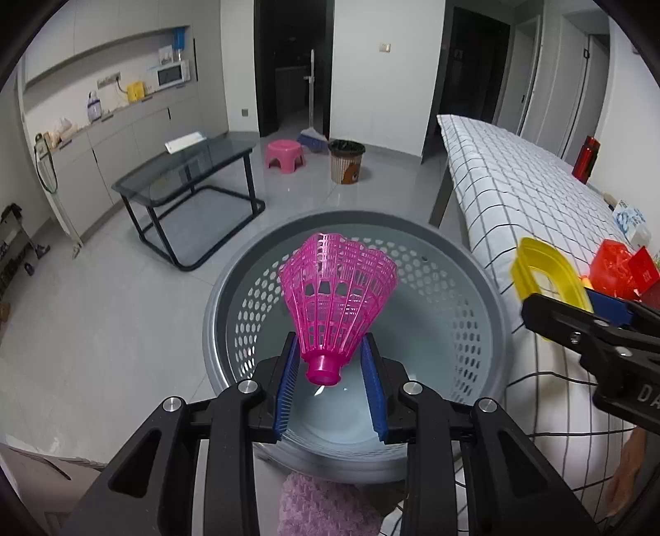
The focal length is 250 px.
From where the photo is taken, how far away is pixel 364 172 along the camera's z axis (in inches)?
73.41

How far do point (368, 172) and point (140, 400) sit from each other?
2065 mm

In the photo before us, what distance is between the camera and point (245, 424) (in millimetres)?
61

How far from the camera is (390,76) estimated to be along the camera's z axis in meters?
1.588

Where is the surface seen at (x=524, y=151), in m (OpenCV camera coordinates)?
(0.594, -0.384, 0.538)

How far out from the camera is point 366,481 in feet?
0.363

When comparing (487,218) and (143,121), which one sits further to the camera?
(143,121)

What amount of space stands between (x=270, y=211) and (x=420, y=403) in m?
1.535

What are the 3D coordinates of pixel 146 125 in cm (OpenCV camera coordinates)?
(-156.2, -127.0, 142.2)

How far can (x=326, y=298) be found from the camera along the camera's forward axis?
0.385ft

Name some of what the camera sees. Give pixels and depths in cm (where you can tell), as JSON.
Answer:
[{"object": "red bottle", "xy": [586, 159]}, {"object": "pink stool", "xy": [285, 151], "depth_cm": 170.7}, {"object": "grey laundry-style basket", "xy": [471, 265], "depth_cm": 22.6}, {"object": "dark glass-topped bench", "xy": [186, 165]}, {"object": "pink plastic shuttlecock", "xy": [336, 293], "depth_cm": 11.8}, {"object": "small wastebin", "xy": [347, 161], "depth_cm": 157.6}]

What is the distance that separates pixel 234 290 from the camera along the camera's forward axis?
21.8 cm

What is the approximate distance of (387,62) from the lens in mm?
1492

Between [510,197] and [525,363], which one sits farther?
[510,197]

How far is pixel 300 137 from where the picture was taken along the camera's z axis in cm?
194.6

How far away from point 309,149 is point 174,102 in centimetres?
140.2

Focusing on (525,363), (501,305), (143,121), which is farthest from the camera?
(143,121)

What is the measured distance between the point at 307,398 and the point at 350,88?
7.695 feet
